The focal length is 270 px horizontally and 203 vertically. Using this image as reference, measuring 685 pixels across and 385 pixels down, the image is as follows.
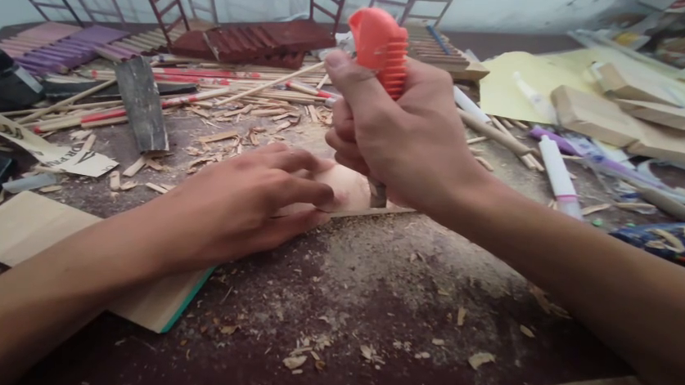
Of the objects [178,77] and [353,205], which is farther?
[178,77]

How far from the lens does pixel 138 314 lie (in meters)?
0.141

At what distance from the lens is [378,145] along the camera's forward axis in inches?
5.30

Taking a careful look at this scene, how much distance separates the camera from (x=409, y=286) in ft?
0.669

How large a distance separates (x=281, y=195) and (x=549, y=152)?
0.296m

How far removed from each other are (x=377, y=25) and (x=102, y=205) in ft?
0.820

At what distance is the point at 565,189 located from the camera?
0.916 ft

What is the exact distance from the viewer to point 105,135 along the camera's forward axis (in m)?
0.222

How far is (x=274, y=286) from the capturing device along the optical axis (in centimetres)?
18.1

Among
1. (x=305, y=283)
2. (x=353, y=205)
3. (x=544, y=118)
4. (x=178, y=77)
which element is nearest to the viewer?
(x=305, y=283)

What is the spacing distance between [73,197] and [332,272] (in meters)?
0.221

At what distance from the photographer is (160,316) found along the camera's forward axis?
0.144 m

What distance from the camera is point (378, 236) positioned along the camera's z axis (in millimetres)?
221

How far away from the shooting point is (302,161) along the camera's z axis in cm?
18.5

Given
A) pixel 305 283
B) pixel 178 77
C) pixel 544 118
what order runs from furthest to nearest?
pixel 544 118
pixel 178 77
pixel 305 283

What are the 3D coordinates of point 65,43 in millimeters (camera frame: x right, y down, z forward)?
(-359, -259, 275)

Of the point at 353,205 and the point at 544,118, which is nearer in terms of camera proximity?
the point at 353,205

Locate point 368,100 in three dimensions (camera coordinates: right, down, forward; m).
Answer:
(0.012, -0.060, 0.132)

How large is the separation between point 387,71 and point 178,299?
20.8 cm

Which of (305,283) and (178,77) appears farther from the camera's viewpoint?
(178,77)

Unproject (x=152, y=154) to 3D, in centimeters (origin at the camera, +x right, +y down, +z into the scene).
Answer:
(-16.8, -4.5, 20.8)

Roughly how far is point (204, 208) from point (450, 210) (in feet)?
0.409

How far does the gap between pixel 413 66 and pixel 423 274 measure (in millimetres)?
181
